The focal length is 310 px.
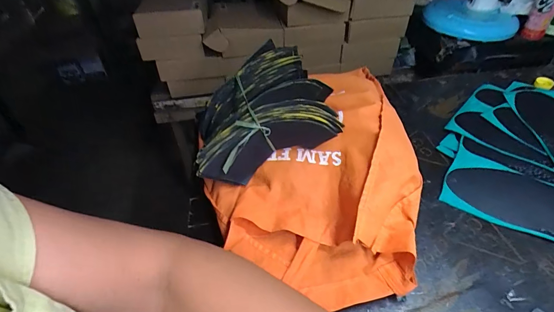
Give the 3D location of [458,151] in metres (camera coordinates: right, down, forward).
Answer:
(0.301, -0.007, 0.516)

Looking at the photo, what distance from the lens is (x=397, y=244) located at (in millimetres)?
378

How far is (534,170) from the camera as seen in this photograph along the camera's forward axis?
1.546ft

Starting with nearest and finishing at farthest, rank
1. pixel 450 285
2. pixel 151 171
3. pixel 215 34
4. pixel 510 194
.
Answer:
pixel 450 285
pixel 510 194
pixel 215 34
pixel 151 171

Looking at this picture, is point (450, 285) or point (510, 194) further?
point (510, 194)

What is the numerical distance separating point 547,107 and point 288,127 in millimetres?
499

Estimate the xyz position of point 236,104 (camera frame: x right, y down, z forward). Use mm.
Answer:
(-65, -83, 495)

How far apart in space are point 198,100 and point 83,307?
973 mm

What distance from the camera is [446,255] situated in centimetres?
40.0

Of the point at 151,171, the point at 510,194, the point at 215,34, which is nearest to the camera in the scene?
the point at 510,194

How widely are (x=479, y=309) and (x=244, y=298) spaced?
0.28 meters

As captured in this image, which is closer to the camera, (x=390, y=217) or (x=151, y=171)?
(x=390, y=217)

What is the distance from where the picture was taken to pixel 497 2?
1.08 m

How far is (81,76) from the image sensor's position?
183.9 cm

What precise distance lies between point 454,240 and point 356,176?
6.26 inches

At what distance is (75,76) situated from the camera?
189.5 cm

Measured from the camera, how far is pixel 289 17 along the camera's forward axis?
1.04m

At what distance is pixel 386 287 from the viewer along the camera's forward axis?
0.36m

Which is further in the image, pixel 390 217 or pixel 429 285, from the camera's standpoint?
pixel 390 217

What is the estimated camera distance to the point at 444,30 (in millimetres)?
1060

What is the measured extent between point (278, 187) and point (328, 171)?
0.251 ft

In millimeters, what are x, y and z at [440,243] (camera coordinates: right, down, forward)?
(217, 116, 413)

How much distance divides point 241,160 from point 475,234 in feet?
1.10
